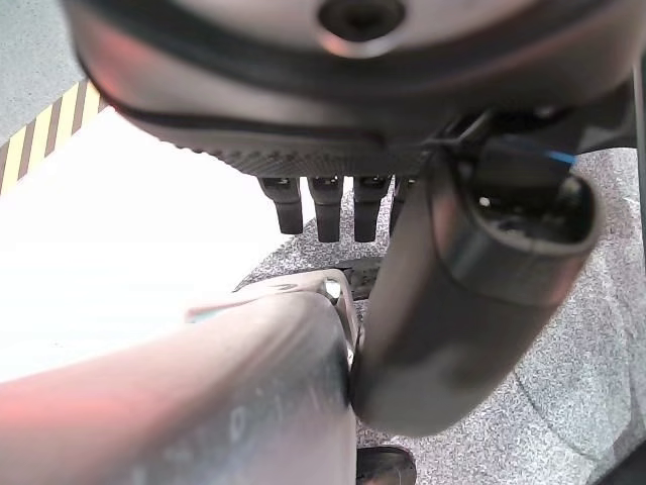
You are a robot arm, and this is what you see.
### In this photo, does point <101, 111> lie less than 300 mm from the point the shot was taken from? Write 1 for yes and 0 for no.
0

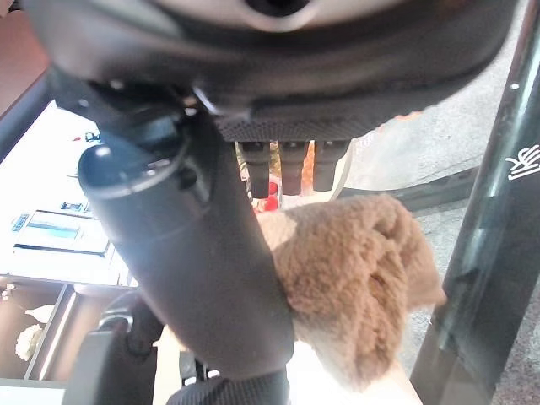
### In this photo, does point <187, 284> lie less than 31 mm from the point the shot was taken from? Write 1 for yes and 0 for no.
0

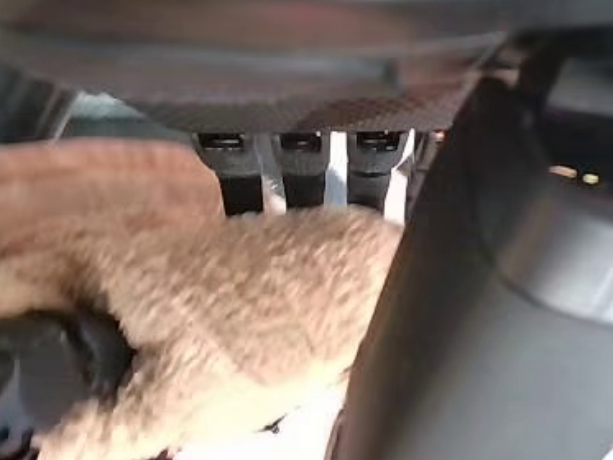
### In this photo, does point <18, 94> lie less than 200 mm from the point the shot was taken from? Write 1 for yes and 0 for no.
0

